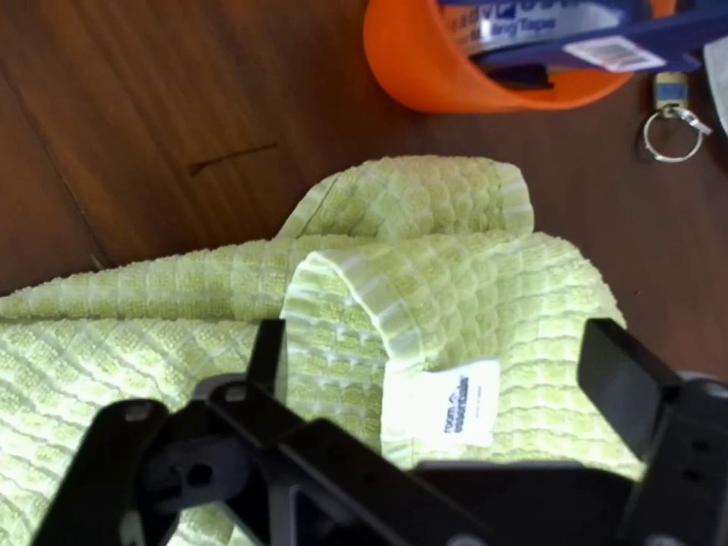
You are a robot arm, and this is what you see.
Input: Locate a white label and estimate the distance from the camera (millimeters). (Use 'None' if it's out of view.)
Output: (460, 403), 170 millimetres
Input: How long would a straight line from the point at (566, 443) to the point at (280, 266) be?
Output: 114 millimetres
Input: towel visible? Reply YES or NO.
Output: YES
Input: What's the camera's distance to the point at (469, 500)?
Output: 87 millimetres
